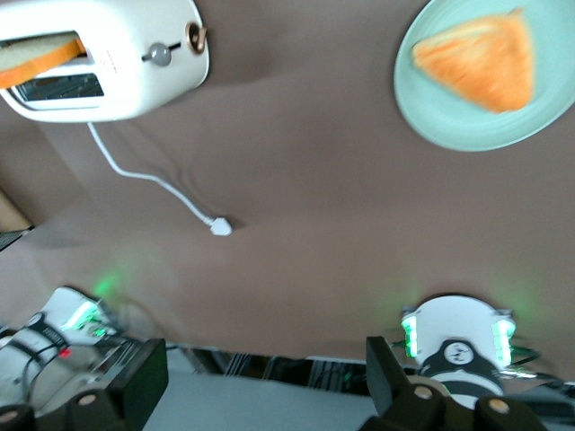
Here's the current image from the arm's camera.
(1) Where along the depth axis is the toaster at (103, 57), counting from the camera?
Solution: 35.3 centimeters.
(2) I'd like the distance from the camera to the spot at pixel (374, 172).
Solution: 52.3 centimeters.
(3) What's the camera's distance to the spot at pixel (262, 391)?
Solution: 98.8 centimeters.
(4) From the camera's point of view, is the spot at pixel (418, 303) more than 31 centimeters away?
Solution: Yes.
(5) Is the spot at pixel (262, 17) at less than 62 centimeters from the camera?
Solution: Yes.
